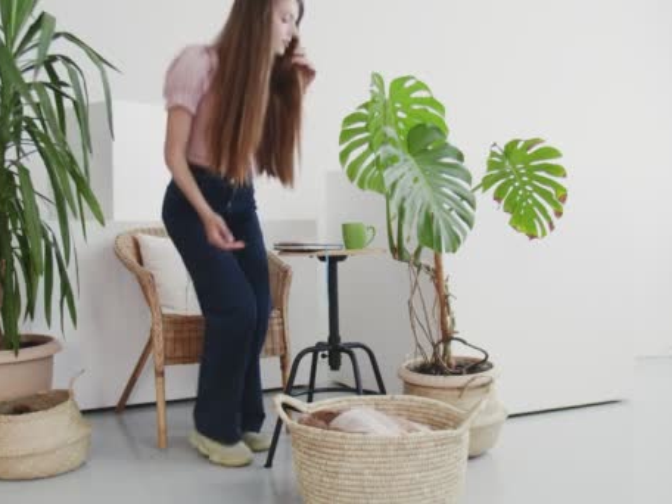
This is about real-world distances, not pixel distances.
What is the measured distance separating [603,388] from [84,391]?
73.7 inches

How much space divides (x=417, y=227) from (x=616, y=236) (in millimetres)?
1302

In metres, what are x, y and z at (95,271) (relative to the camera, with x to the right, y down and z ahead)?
(-0.84, 0.07, 2.45)

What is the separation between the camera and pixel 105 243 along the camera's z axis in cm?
247

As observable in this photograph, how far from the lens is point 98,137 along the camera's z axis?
2.95 metres

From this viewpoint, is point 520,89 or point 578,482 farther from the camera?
point 520,89

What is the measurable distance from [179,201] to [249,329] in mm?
397

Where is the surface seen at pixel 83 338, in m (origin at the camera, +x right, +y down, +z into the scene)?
(-0.88, 0.30, 2.44)

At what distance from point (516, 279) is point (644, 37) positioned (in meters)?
2.17

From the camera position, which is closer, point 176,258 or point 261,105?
point 261,105

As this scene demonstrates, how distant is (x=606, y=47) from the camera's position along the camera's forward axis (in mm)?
3979

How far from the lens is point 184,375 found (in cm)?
272

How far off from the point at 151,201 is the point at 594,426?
1.92 meters

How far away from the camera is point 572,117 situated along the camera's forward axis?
157 inches

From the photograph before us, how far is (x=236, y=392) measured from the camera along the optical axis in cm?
199

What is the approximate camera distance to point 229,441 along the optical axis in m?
2.02

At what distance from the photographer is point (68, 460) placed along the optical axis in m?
1.94

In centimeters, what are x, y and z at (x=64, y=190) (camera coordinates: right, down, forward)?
(-73, -16, 189)

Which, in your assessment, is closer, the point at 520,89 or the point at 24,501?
the point at 24,501

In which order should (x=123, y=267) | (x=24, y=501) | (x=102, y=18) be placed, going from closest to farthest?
1. (x=24, y=501)
2. (x=123, y=267)
3. (x=102, y=18)

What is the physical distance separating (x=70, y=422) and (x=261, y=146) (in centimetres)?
94

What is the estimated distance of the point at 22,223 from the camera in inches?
76.0

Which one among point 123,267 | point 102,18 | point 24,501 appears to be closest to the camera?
point 24,501
